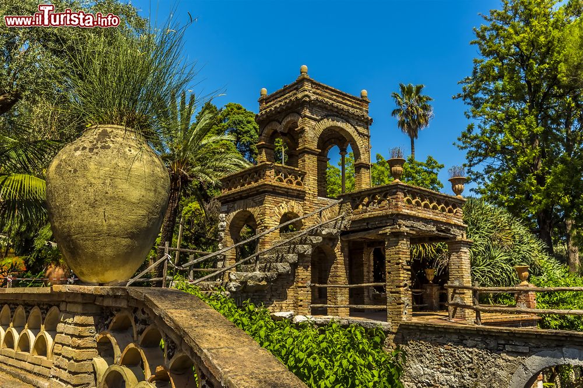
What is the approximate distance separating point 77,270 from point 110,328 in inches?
38.0

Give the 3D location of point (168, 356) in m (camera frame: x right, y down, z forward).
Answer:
(-0.89, 1.18, 3.27)

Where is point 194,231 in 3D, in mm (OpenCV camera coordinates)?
(-5628, 2180, 26062)

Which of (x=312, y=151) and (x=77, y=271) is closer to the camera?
(x=77, y=271)

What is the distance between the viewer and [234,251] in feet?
53.9

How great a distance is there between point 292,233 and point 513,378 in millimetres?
7138

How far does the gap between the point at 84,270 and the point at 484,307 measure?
1087 cm

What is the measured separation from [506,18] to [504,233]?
1314 cm

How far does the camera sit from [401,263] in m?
13.3

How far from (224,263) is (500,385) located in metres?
9.08

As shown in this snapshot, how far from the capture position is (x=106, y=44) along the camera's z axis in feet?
18.2

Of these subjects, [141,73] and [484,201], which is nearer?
[141,73]

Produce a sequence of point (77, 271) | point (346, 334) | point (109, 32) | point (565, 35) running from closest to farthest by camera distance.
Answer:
point (77, 271), point (109, 32), point (346, 334), point (565, 35)

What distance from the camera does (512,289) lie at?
1195cm

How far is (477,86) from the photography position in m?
26.4

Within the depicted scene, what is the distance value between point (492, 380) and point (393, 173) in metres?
6.23

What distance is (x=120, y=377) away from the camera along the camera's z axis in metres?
4.05

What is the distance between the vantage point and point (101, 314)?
4578 mm

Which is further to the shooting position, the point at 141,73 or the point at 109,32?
the point at 109,32

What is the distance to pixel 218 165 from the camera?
769 inches

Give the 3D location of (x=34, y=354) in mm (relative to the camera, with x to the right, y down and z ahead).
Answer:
(-3019, 1888, 5285)

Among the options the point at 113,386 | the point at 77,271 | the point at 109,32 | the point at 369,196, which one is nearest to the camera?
the point at 113,386

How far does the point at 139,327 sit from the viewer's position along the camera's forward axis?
372 cm
